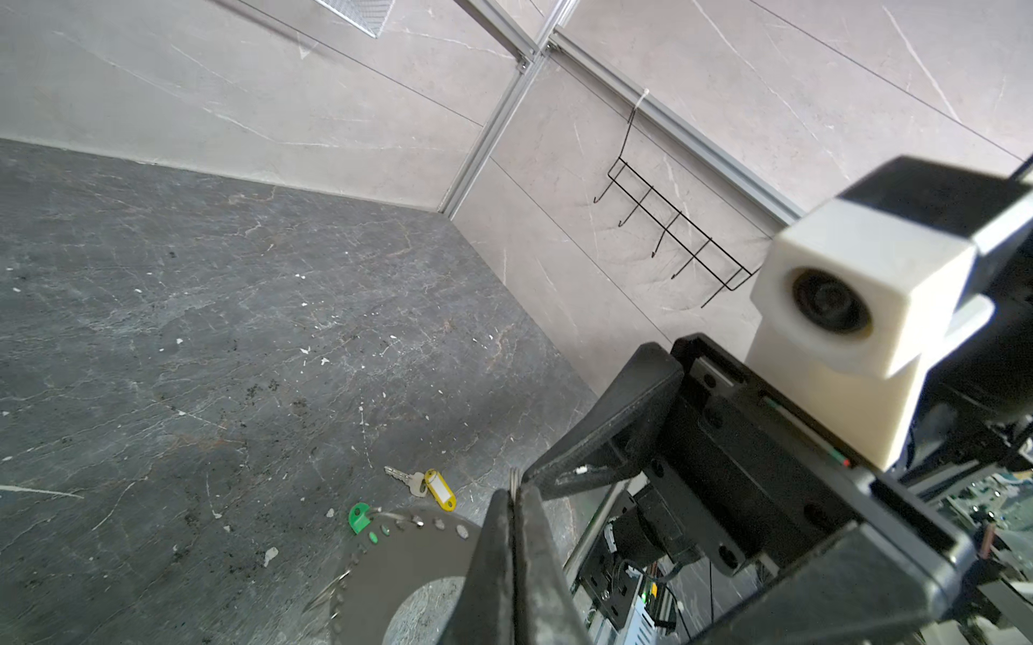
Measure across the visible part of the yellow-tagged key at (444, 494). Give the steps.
Actual size ≈ 5.0 cm
Edges: (427, 471), (454, 509)
Size in pixels = √((454 - 427)² + (509 - 471)²) = 47 px
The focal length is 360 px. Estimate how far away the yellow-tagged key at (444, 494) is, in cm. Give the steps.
Distance = focal length · actual size / size in pixels = 360 · 5.0 / 47 = 38.3 cm
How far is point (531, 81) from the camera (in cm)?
86.8
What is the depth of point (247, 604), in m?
0.262
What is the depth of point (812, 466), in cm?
11.6
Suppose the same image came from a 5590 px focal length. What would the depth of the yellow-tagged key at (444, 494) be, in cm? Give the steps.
Distance = focal length · actual size / size in pixels = 5590 · 5.0 / 47 = 594.7 cm
